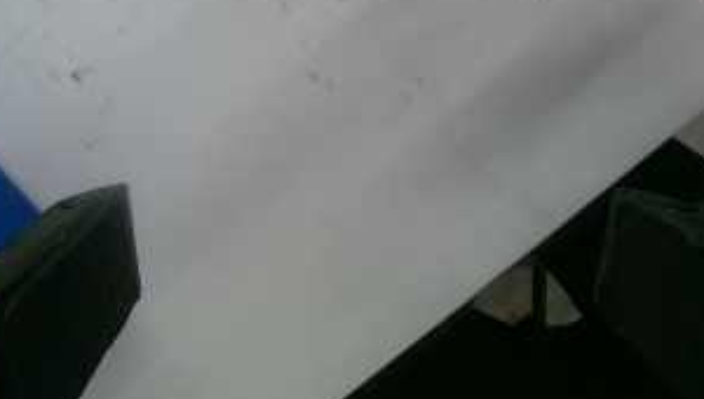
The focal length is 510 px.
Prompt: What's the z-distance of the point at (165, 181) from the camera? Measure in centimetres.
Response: 33.0 cm.

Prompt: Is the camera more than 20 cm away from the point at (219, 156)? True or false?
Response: True.

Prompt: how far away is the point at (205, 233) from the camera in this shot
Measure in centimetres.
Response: 33.9 cm.

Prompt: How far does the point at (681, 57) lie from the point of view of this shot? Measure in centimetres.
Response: 34.7 cm.

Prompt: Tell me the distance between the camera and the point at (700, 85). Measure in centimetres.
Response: 35.3 cm.

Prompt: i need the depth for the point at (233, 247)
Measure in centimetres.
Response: 34.3 cm.

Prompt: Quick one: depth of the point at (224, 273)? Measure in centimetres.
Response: 34.5 cm.

